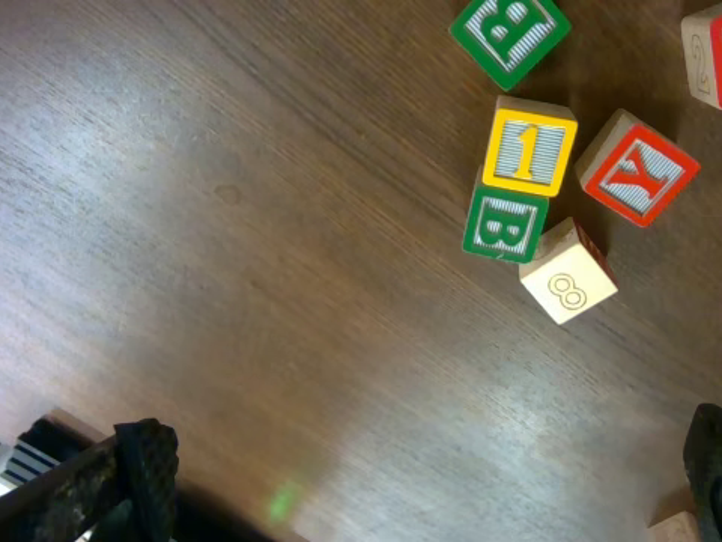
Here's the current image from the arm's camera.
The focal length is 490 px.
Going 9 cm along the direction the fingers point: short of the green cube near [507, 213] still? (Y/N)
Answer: Y.
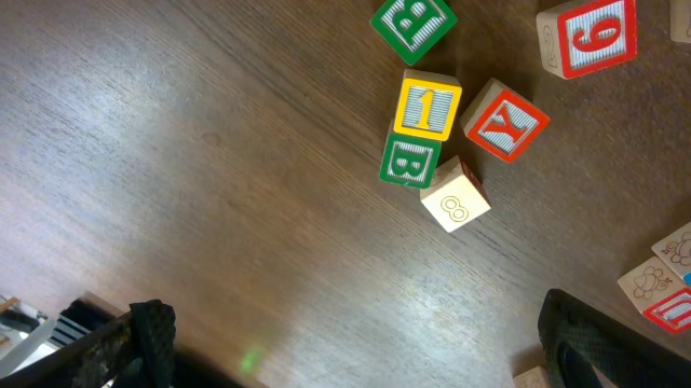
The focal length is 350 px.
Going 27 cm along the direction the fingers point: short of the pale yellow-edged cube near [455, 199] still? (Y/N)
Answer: N.
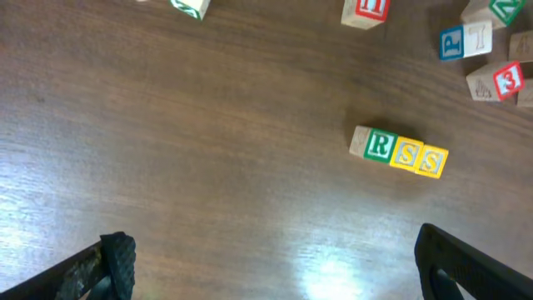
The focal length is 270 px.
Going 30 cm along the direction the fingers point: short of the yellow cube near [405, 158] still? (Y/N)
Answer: N.
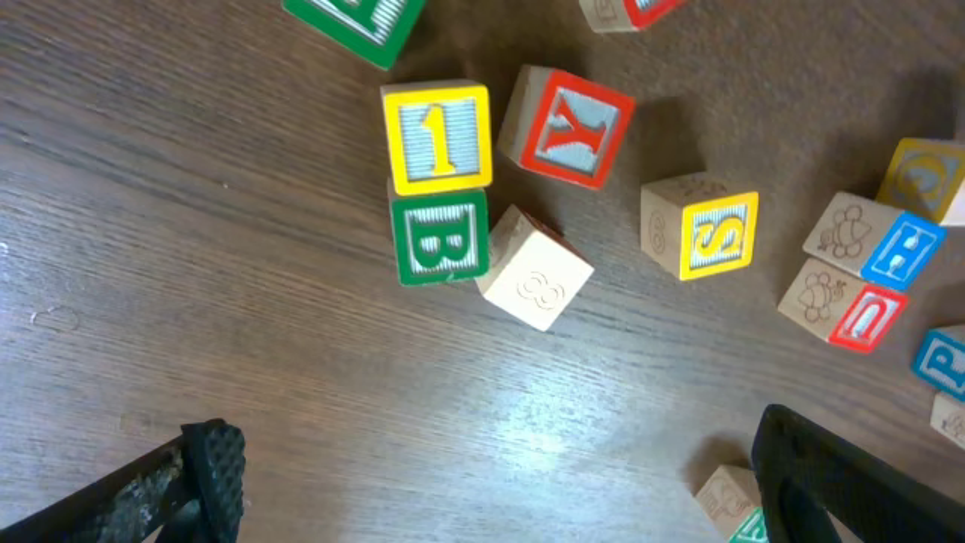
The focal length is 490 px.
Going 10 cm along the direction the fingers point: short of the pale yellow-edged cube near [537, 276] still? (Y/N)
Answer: N.
